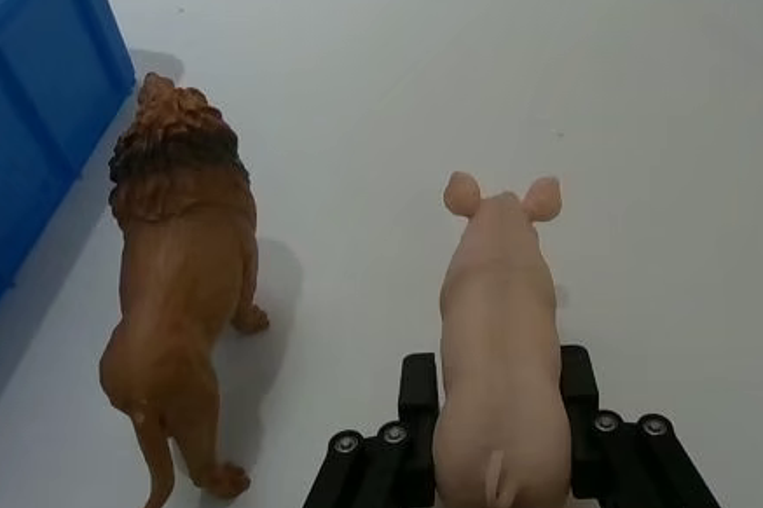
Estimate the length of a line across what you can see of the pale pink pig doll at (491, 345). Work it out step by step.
True size ≈ 2.7 cm
Edge pixels: (440, 345), (559, 345)
Size in the image = 559 - 440 = 119 px
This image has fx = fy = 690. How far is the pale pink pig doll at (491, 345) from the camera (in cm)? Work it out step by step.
Distance = focal length × true size / size in the image = 690 × 2.7 / 119 = 15.7 cm
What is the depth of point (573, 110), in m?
0.277
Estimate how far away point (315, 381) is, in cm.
19.6
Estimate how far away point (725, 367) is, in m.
0.202
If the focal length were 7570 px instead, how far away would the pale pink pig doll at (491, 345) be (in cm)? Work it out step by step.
Distance = focal length × true size / size in the image = 7570 × 2.7 / 119 = 171.8 cm
